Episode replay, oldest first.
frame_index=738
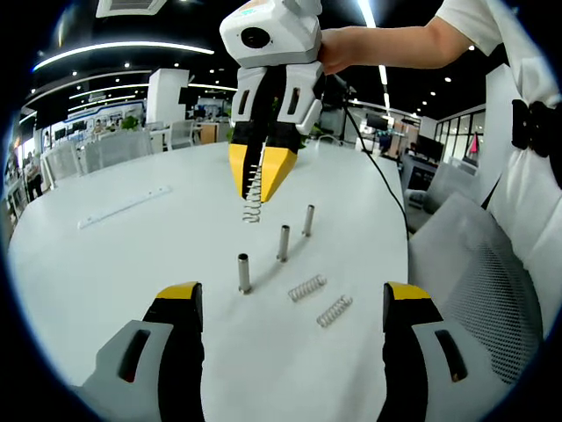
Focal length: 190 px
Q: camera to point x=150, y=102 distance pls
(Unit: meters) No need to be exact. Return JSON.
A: {"value_m": 3.8}
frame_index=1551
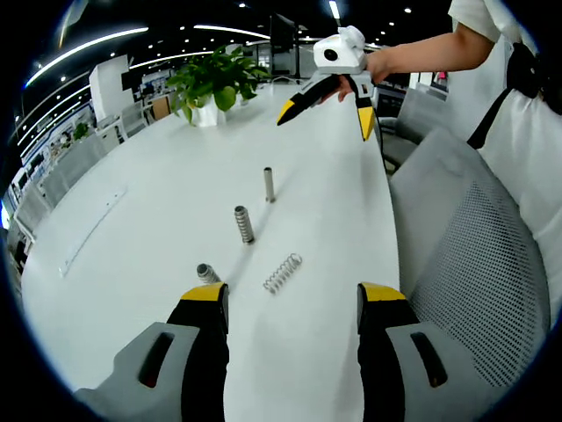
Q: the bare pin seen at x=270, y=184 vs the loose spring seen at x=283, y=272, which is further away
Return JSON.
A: {"value": "bare pin"}
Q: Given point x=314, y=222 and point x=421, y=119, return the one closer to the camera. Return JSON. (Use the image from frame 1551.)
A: {"value": "point x=314, y=222"}
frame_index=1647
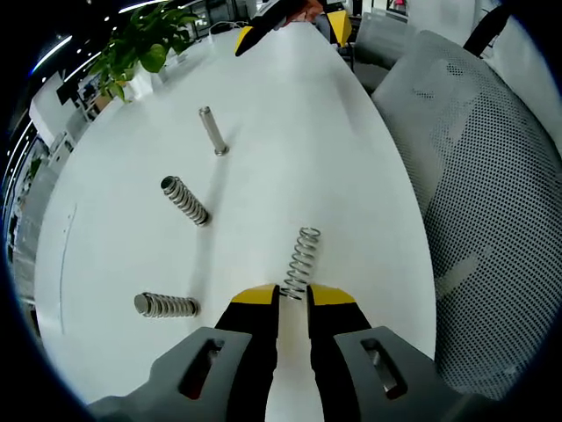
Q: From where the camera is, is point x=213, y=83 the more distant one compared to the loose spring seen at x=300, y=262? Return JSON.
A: {"value": true}
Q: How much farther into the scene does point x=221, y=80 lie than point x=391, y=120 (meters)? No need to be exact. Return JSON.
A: {"value_m": 0.1}
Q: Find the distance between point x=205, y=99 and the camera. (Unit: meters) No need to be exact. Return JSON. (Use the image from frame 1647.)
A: {"value_m": 0.3}
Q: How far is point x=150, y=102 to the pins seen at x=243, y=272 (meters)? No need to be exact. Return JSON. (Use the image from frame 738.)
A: {"value_m": 6.3}
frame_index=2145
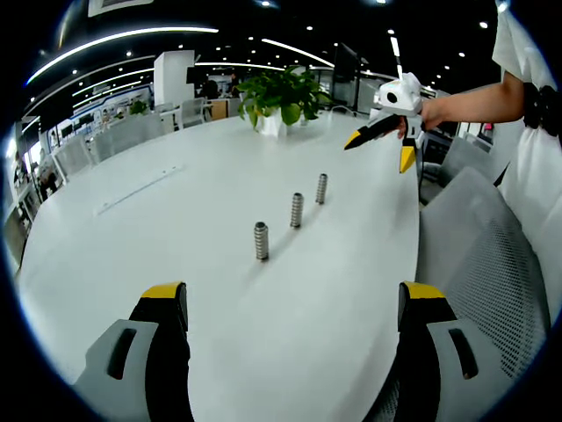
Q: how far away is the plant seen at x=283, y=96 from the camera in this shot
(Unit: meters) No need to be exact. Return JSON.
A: {"value_m": 0.6}
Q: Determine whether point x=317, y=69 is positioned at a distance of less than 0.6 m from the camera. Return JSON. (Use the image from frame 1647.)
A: {"value": true}
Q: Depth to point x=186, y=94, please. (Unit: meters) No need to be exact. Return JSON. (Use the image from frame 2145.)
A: {"value_m": 4.3}
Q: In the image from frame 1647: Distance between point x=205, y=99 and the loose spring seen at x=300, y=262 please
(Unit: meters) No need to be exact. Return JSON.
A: {"value_m": 0.3}
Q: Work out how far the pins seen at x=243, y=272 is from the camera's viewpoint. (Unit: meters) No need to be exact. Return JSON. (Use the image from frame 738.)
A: {"value_m": 0.2}
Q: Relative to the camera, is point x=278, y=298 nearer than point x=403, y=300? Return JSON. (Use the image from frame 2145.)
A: {"value": false}
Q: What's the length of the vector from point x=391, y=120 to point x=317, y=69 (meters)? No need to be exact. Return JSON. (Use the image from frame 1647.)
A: {"value_m": 0.2}
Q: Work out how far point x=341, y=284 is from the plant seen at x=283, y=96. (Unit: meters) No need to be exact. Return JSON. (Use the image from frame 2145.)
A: {"value_m": 0.6}
